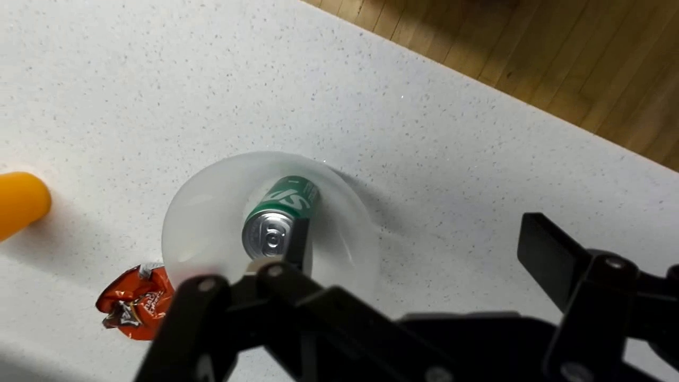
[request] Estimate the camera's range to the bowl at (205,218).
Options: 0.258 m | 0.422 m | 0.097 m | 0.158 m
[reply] 0.422 m
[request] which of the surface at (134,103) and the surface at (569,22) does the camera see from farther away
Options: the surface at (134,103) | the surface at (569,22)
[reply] the surface at (569,22)
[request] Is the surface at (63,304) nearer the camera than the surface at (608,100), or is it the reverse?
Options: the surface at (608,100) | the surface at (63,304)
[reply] the surface at (63,304)
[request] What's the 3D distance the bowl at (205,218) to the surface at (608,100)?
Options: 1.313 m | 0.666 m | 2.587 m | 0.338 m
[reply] 1.313 m
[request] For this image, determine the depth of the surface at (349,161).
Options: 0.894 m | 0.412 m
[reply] 0.412 m
